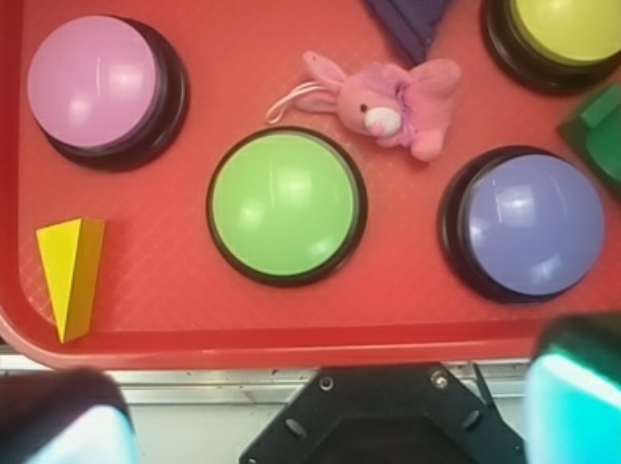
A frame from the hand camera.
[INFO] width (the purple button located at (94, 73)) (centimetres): 7.4
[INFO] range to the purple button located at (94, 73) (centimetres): 27.7
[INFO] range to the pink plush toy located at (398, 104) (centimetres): 27.8
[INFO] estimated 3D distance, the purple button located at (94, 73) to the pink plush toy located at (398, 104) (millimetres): 165
